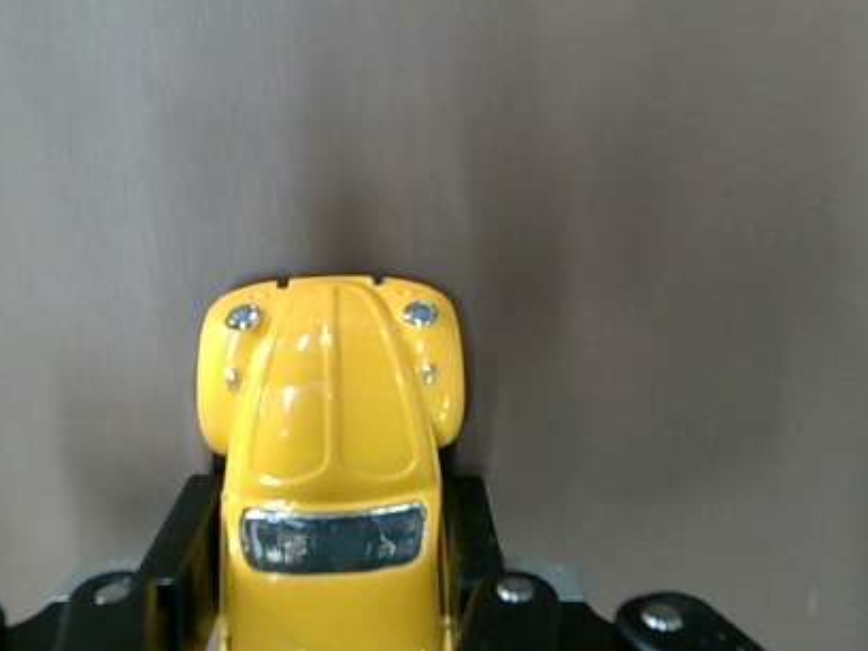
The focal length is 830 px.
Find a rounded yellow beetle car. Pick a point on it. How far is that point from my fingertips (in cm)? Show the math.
Where the fingertips would meet: at (333, 518), depth ≈ 16.4 cm
Rounded yellow beetle car: at (328, 384), depth ≈ 13.0 cm
Forward = object depth - fingertip depth = 13.0 - 16.4 = -3.4 cm
Right of the fingertips ≈ 0.1 cm
Down from the fingertips ≈ -3.4 cm
Distance = √(forward² + right² + down²) = √((-3.4)² + 0.1² + (-3.4)²) = 4.8 cm
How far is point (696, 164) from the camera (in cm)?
15.7
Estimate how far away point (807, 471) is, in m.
0.164
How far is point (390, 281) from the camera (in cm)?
14.9
